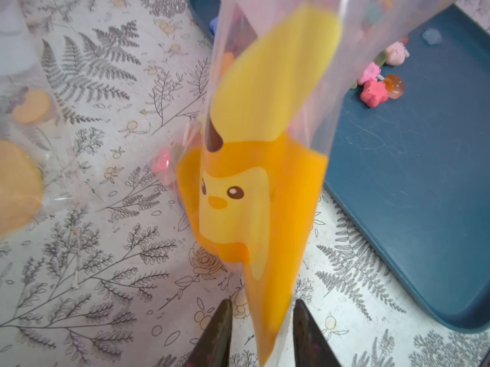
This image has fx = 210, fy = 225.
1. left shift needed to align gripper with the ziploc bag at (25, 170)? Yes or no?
yes
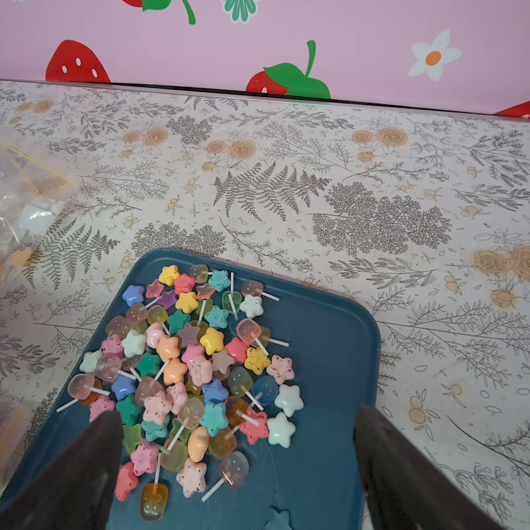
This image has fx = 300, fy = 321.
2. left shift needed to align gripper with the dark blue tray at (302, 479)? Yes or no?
no
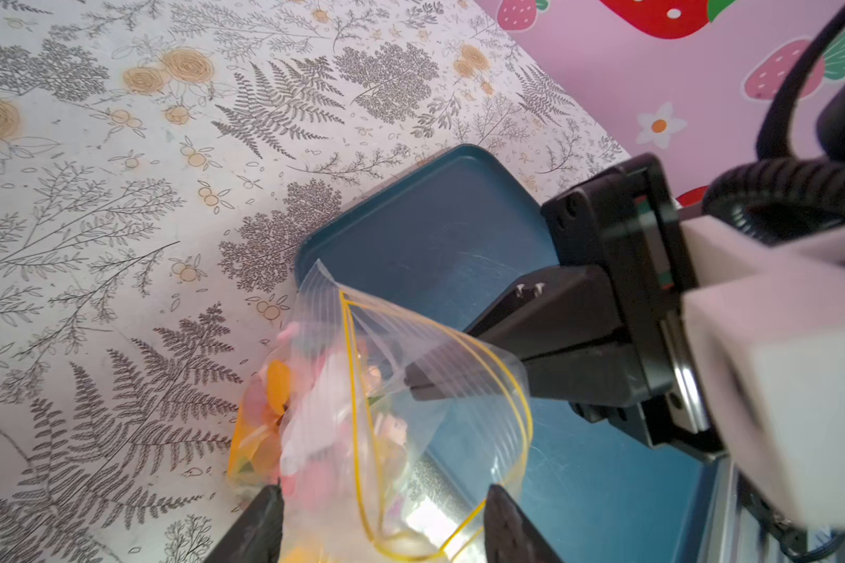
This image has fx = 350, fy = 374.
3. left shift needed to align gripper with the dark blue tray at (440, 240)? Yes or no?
no
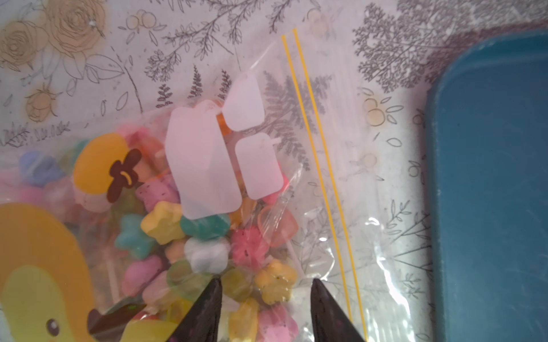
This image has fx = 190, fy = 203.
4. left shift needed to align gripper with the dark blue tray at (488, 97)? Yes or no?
no
